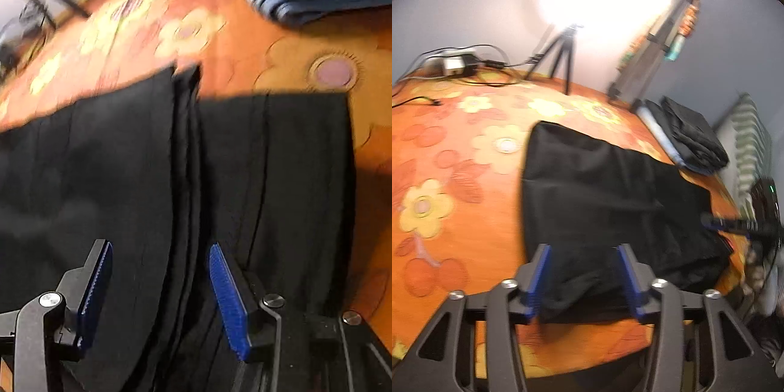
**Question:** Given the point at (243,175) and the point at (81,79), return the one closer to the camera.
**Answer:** the point at (243,175)

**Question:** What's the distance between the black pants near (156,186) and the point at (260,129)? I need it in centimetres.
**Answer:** 5.9 cm

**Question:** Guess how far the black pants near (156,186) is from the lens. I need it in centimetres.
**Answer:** 14.0 cm

